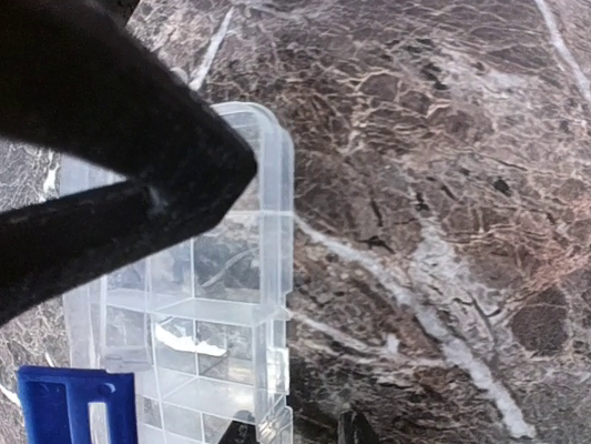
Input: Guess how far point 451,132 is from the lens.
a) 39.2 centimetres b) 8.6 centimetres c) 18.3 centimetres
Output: b
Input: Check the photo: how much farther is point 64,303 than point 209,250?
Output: 2.3 centimetres
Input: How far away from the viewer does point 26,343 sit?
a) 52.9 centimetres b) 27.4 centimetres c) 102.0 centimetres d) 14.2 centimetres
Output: d
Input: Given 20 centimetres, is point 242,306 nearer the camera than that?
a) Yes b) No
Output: a
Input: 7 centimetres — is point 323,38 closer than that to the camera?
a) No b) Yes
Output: a
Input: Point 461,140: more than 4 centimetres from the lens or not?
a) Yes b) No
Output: a
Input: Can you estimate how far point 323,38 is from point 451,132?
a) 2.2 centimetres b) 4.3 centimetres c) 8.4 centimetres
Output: b
